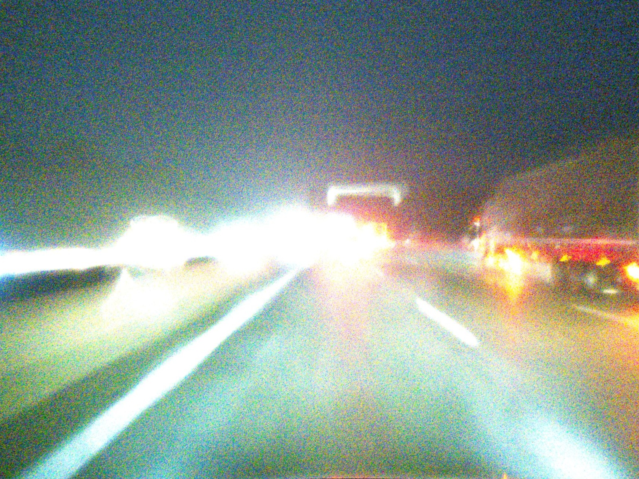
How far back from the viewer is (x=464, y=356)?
805 cm

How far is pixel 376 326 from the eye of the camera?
10.9 meters

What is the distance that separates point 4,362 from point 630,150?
12.4 meters

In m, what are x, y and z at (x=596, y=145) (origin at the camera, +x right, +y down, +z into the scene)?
(7.48, -2.41, 17.05)

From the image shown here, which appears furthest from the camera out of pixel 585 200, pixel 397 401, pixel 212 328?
pixel 585 200

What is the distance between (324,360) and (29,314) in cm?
327

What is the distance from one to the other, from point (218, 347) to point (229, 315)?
3.15 metres

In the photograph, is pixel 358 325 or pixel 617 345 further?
pixel 358 325

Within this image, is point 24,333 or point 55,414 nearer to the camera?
point 55,414

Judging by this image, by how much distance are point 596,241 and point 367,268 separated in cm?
1466

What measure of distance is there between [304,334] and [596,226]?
1073 centimetres

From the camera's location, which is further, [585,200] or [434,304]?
[585,200]

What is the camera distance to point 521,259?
23.9 metres

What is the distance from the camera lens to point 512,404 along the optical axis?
5755 mm

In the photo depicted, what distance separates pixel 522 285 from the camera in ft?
77.6

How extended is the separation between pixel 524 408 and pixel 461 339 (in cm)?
413

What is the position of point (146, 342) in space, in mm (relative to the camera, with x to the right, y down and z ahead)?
(-2430, 1385, 9228)

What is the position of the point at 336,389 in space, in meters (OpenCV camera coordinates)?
(0.17, 1.43, 6.48)

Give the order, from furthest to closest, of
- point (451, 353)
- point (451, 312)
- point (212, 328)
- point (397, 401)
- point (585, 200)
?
point (585, 200) > point (451, 312) > point (212, 328) > point (451, 353) > point (397, 401)

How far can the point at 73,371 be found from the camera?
6794mm

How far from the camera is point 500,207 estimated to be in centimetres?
2701

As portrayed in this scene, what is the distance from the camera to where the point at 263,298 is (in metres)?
15.5

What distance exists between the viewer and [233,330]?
10.5m
